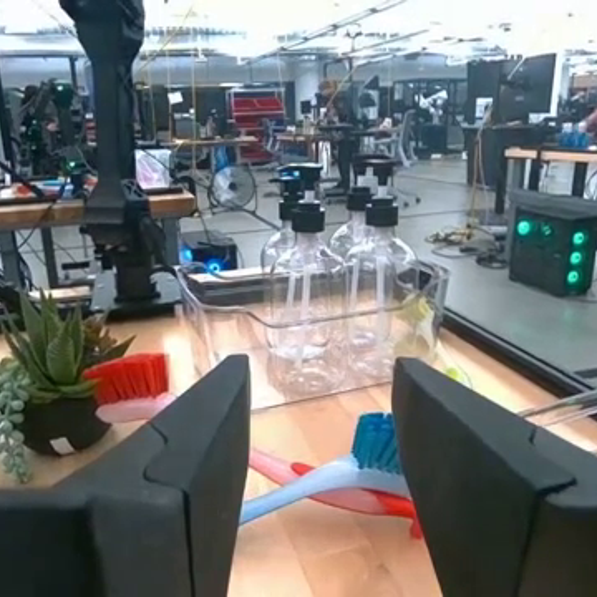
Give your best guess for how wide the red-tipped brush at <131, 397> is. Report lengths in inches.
Approx. 2.3 in

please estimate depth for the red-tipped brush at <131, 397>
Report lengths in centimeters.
Approx. 39.4 cm

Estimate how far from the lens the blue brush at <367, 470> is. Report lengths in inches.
Approx. 13.2 in

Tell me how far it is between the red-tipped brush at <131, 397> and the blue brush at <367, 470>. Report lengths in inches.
Approx. 6.9 in

